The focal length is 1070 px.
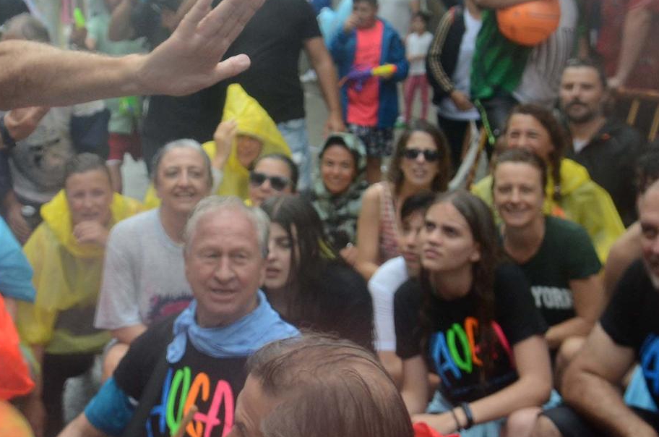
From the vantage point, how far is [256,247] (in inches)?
86.2

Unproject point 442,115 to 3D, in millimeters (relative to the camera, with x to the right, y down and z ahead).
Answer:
(553, -511, 5356)

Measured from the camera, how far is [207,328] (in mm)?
2115

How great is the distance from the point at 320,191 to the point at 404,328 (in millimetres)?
1413

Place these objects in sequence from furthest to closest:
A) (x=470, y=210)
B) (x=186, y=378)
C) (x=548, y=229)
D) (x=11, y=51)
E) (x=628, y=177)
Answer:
(x=628, y=177) → (x=548, y=229) → (x=470, y=210) → (x=186, y=378) → (x=11, y=51)

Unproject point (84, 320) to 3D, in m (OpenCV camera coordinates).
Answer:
(-0.83, 0.35, 3.59)

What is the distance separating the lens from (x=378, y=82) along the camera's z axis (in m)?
6.20

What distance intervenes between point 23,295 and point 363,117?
319 centimetres

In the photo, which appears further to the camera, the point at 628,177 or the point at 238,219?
the point at 628,177

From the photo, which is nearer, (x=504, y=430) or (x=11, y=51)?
(x=11, y=51)

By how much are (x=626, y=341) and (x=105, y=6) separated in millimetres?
4299

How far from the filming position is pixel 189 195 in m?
3.18

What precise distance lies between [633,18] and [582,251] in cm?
153

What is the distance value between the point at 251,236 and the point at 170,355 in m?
0.29

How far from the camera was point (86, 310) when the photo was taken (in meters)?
3.60

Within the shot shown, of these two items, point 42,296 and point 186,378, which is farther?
point 42,296

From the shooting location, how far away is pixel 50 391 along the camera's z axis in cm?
363

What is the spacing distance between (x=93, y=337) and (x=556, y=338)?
4.92 feet

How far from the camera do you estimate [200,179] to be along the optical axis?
10.6 feet

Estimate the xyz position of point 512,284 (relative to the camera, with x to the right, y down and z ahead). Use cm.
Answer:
(45, 16, 271)

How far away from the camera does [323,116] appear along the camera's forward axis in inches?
378

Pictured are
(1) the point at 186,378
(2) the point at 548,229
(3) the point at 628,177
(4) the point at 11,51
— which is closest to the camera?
(4) the point at 11,51

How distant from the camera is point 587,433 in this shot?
2.53 meters
